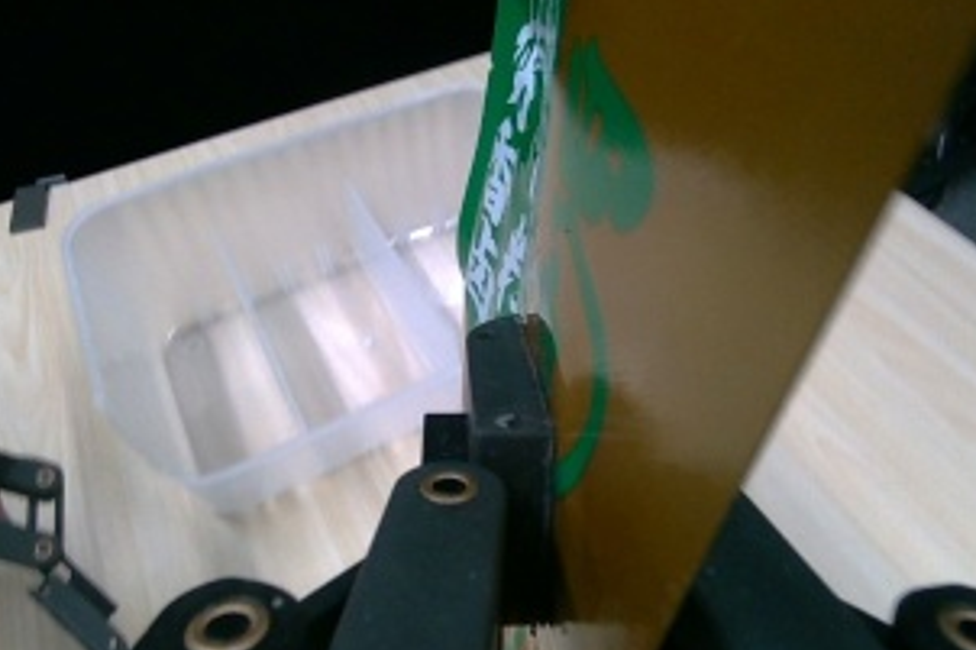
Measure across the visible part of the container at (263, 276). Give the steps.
True size ≈ 16.0 cm
Opposite edges: (256, 153), (357, 454)
Size in pixels = √((357 − 256)² + (454 − 153)²) = 317 px
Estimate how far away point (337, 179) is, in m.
0.39
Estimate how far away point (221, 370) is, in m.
0.38
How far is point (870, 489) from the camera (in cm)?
32.9
